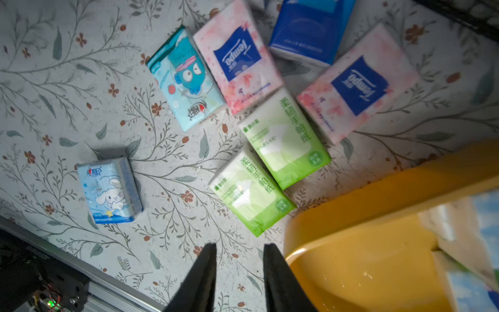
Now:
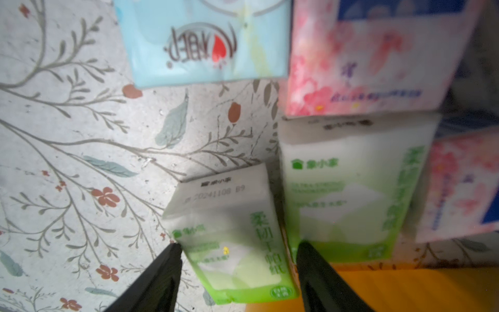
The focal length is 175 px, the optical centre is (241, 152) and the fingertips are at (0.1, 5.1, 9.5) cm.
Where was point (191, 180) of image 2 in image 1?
[220, 170]
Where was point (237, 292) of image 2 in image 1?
[259, 216]
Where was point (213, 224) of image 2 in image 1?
[228, 175]
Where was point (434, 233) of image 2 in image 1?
[335, 132]
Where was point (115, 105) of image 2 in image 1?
[180, 148]
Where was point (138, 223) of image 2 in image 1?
[204, 207]
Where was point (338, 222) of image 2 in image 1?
[281, 149]
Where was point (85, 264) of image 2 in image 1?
[187, 248]
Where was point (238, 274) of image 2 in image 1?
[253, 201]
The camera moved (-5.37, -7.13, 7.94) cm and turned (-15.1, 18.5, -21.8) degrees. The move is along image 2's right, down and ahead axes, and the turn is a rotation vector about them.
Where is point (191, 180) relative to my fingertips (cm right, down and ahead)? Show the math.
In image 1: (220, 170)
Lens distortion: small
Without the rotation = (220, 170) rotated by (15.1, -18.5, 21.8) degrees = (162, 102)
Shift in y = 102 − 180 = -78 px
Pixels from centre = 102 − 152 = -50 px
Depth = (focal length × move down − pixels from centre × move ahead) / shift = (175 × (-7.13) − (-50) × 7.94) / (-78) = (-1247.75 − (-397)) / (-78) = -850.75 / (-78) = 10.9 cm
Right of the camera = (x − centre x) × depth / focal length = (191 − 241) × 10.9 / 175 = -3.1 cm
Down from the camera = (y − centre y) × depth / focal length = (180 − 152) × 10.9 / 175 = 1.7 cm
From the fingertips = (right, down, depth) − fingertips = (-3.1, 1.7, 10.9) − (0.1, 5.1, 9.5) = (-3.2, -3.4, 1.4) cm
Between the fingers? no
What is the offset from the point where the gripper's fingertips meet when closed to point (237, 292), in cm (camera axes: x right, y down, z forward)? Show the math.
In image 1: (259, 216)
Lens distortion: small
Without the rotation = (259, 216) rotated by (15.1, -18.5, 21.8) degrees = (187, 161)
Shift in y = 161 − 292 = -131 px
Pixels from centre = 161 − 152 = 9 px
Depth = (focal length × move down − pixels from centre × move ahead) / shift = (175 × (-7.13) − 9 × 7.94) / (-131) = (-1247.75 − 71.46) / (-131) = -1319.21 / (-131) = 10.1 cm
Right of the camera ≈ -0.2 cm
Down from the camera ≈ 7.5 cm
From the fingertips = (right, down, depth) − fingertips = (-0.2, 7.5, 10.1) − (0.1, 5.1, 9.5) = (-0.3, 2.4, 0.6) cm
Between the fingers? no
